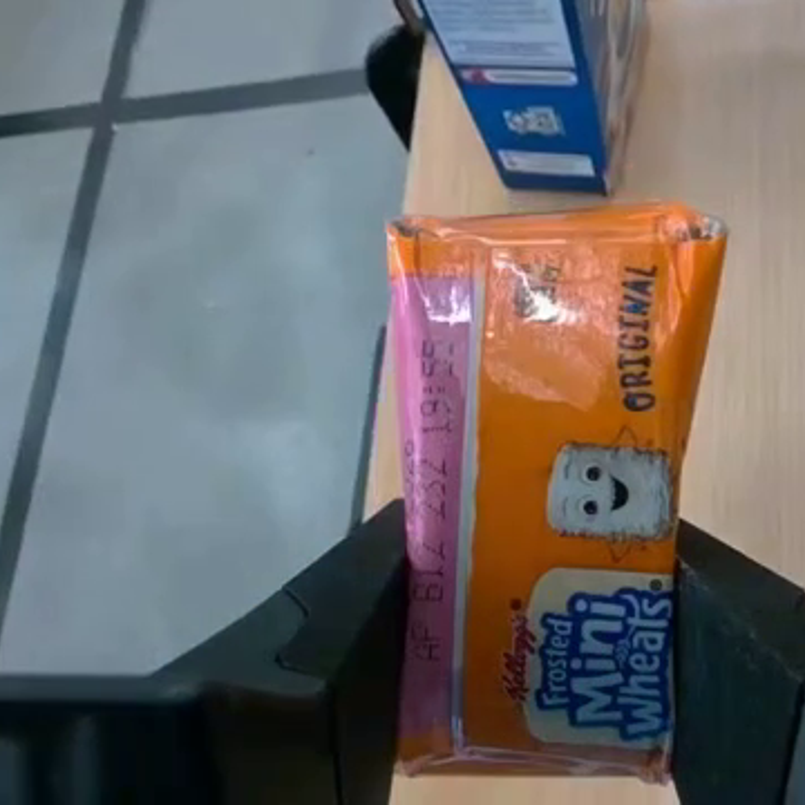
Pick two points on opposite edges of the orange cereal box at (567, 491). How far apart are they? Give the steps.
Physical span ≈ 3.2 cm
Opposite edges: (405, 491), (676, 491)
Apparent span = 676 − 405 = 271 px
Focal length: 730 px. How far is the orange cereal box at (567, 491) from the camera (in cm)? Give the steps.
Distance from the camera = focal length × physical span / apparent span = 730 × 3.2 / 271 = 8.6 cm
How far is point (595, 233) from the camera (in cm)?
8.6
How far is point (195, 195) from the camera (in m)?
1.678
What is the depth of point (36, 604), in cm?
154.6
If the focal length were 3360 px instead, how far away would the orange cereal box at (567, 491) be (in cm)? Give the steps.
Distance from the camera = focal length × physical span / apparent span = 3360 × 3.2 / 271 = 39.7 cm
